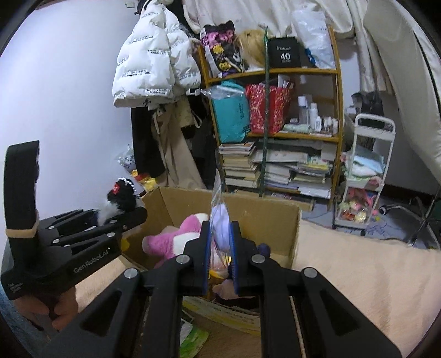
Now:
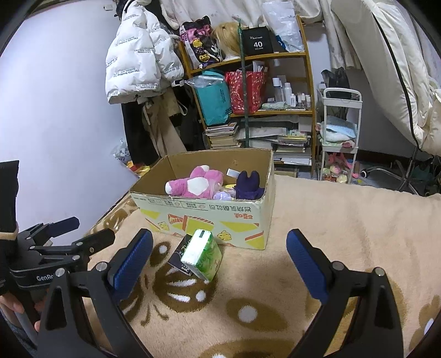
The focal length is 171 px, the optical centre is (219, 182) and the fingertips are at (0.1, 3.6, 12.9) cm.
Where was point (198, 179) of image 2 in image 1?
[190, 236]
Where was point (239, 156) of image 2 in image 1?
[253, 206]
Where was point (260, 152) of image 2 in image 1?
[283, 206]
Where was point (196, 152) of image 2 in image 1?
[195, 189]
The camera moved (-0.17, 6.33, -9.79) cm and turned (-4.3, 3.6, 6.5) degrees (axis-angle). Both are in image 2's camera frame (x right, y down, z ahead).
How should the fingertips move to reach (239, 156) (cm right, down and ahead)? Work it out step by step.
Match in image 1: (253, 206)
Lens distortion: small
Corrected for the turn = (253, 206) rotated by (4.3, -3.6, -6.5) degrees = (244, 190)
Shift in y = 190 - 156 = 34 px
Pixels from centre = 190 - 182 = 8 px
Depth = (focal length × move down - pixels from centre × move ahead) / shift = (171 × 6.33 - 8 × (-9.79)) / 34 = (1082.43 - (-78.32)) / 34 = 1160.75 / 34 = 34.1 cm
Right of the camera ≈ 4.1 cm
Down from the camera ≈ -5.4 cm
From the fingertips = (right, down, depth) - fingertips = (4.1, -5.4, 34.1) - (0.1, 3.6, 12.9) = (4.0, -9.0, 21.2) cm
Between the fingers? no
